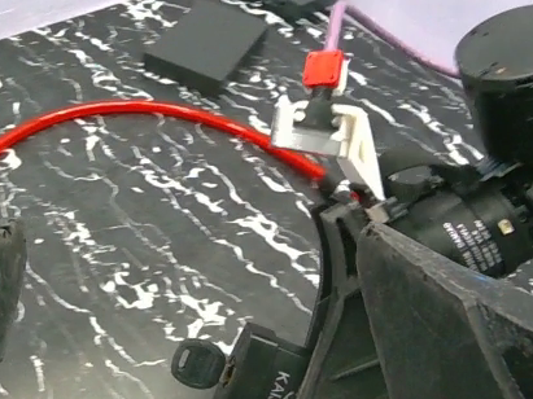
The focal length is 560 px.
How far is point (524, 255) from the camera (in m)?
0.276
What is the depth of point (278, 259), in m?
0.483
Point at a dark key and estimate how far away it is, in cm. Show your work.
Position in the image: (199, 362)
Endpoints: (175, 352), (221, 375)
Apparent size = sqrt((221 - 175)**2 + (375 - 352)**2) = 51 px
Actual size ~ 2.8 cm
Distance = focal length * actual size / apparent size = 560 * 2.8 / 51 = 30.7 cm
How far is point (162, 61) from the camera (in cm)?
64.4
